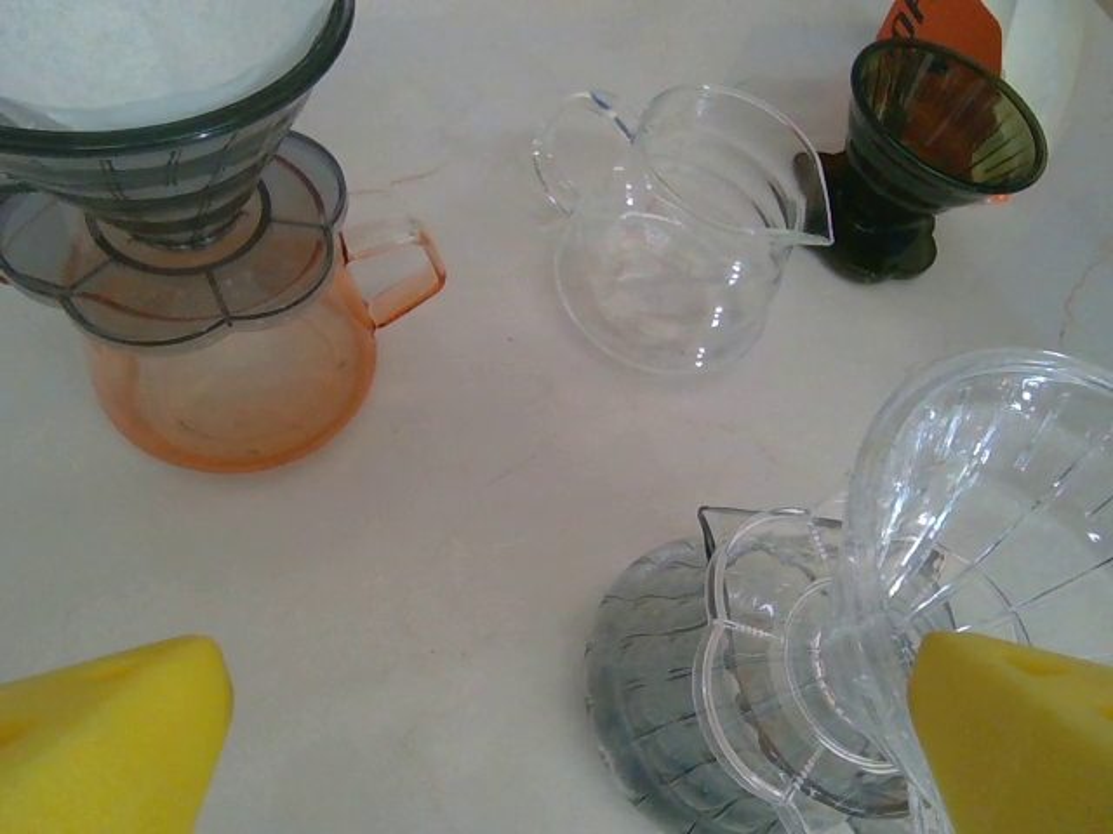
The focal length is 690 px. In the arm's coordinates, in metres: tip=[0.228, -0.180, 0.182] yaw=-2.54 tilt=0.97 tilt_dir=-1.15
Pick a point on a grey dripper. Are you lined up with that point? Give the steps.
Grey dripper: pixel (166, 122)
Where the gripper would land if it went straight down: (451, 741)
Gap right in the picture ≈ -0.077 m
Gap up in the picture ≈ 0.096 m
Picture right, in the arm's axes = (cos(yaw), sin(yaw)) = (cos(-2.54), sin(-2.54)) = (-0.824, -0.566)
Picture up, in the arm's axes = (-sin(yaw), cos(yaw)) = (0.566, -0.824)
Move = gap right × picture right + gap up × picture up = -0.077 × (-0.824, -0.566) + 0.096 × (0.566, -0.824) = (0.118, -0.036) m
Target = tip + move = (0.228, -0.180) + (0.118, -0.036) = (0.346, -0.216) m
Length of the move = √(0.118² + (-0.036)²) = 0.123 m
Lined up (within 0.02 m)? 0.123 ≥ 0.02, so no
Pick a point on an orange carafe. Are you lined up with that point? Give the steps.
Orange carafe: pixel (235, 383)
Where the gripper would land if it went straight down: (451, 741)
Gap right in the picture ≈ -0.097 m
Gap up in the picture ≈ 0.131 m
Picture right, in the arm's axes = (cos(yaw), sin(yaw)) = (cos(-2.54), sin(-2.54)) = (-0.824, -0.566)
Picture up, in the arm's axes = (-sin(yaw), cos(yaw)) = (0.566, -0.824)
Move = gap right × picture right + gap up × picture up = -0.097 × (-0.824, -0.566) + 0.131 × (0.566, -0.824) = (0.154, -0.053) m
Target = tip + move = (0.228, -0.180) + (0.154, -0.053) = (0.382, -0.233) m
Length of the move = √(0.154² + (-0.053)²) = 0.163 m
Lined up (within 0.02 m)? 0.163 ≥ 0.02, so no
